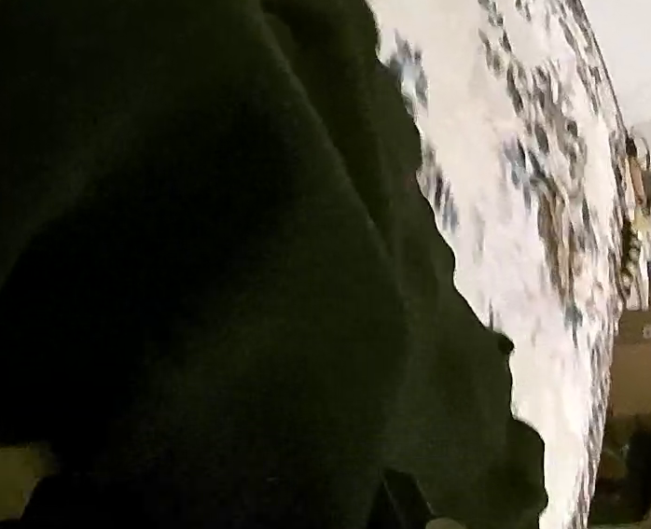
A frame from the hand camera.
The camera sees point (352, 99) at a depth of 240 millimeters.
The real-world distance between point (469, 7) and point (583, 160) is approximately 389 millimeters.
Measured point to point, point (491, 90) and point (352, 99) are 302 millimeters apart.
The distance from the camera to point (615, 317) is 841 millimeters.
